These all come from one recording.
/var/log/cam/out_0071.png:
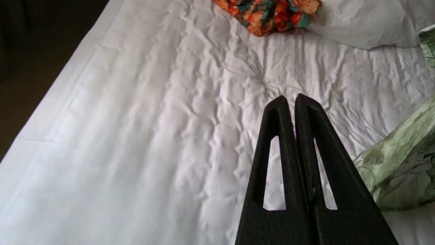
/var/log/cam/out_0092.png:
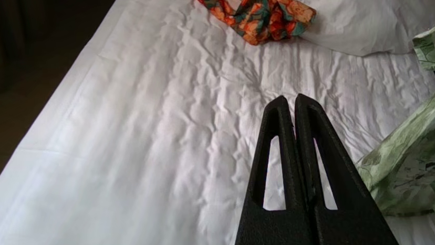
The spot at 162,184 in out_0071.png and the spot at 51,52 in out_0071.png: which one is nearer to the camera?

The spot at 162,184 in out_0071.png.

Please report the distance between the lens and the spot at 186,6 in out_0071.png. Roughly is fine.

1.03 meters.

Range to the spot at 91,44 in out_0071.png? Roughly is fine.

0.84 meters.

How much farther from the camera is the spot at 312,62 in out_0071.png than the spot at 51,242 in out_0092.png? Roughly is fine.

0.45 meters.

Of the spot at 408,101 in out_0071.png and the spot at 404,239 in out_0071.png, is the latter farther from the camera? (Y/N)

N.

